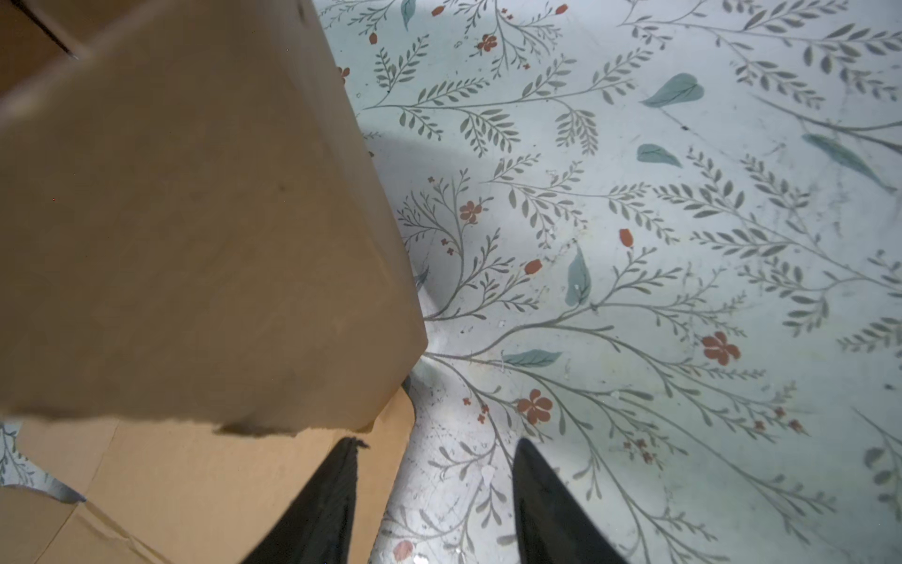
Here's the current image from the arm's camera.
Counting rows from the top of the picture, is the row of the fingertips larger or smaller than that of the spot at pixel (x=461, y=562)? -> smaller
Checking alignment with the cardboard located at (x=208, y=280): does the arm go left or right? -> left
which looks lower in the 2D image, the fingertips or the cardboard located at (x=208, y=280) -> the fingertips
